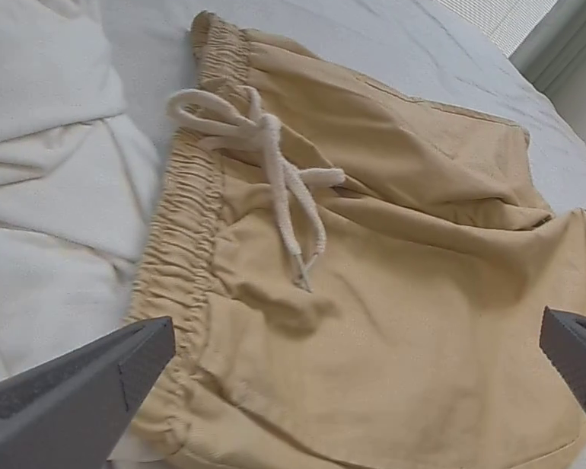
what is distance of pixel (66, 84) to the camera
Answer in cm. around 15.7 centimetres
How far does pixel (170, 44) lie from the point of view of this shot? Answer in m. around 0.278 metres
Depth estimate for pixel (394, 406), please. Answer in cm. around 20.2 centimetres
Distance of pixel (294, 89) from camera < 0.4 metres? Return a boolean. true
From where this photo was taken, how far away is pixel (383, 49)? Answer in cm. around 51.1 centimetres
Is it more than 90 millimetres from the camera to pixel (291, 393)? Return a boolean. true
